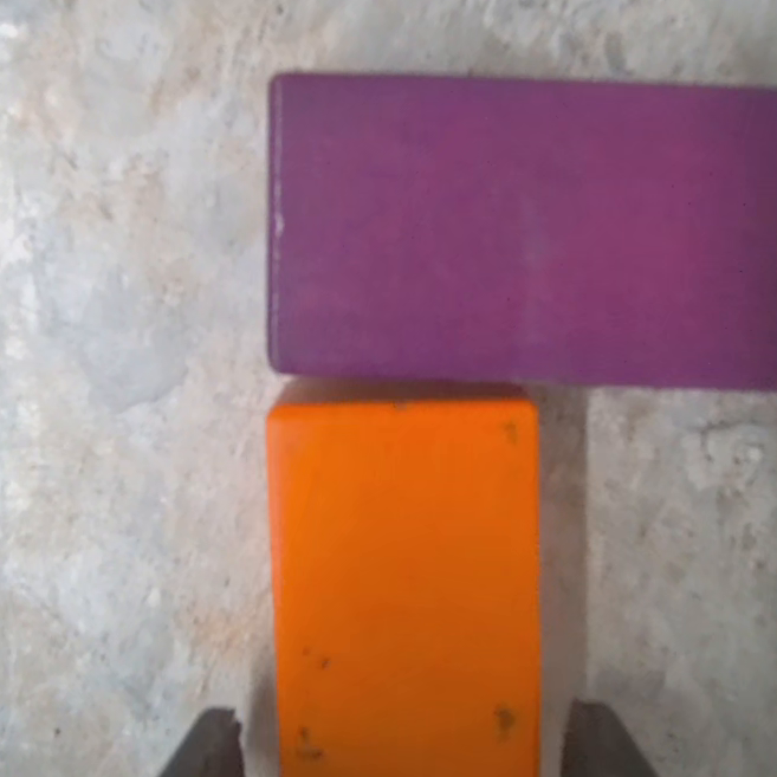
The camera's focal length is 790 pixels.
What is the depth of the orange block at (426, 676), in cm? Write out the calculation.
Physical span ≈ 2.8 cm
Edge pixels: (276, 678), (542, 675)
Span in pixels = √((542 - 276)² + (678 - 675)²) = 266 px
Depth = focal length × physical span / span in pixels = 790 × 2.8 / 266 = 8.3 cm
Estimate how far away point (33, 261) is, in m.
0.10
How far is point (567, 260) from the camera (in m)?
0.08
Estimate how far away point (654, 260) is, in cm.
8.4
